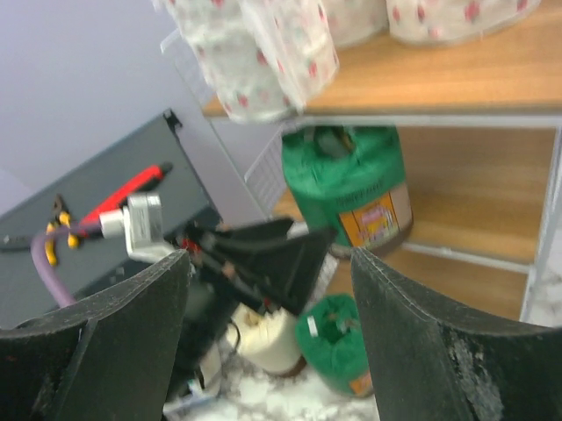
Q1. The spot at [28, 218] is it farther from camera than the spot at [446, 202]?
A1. yep

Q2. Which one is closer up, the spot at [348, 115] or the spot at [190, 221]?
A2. the spot at [348, 115]

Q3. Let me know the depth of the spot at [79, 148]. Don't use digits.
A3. seventy-one centimetres

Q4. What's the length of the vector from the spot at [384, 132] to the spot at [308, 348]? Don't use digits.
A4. thirty-one centimetres

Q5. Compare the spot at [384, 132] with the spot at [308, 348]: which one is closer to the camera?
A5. the spot at [384, 132]

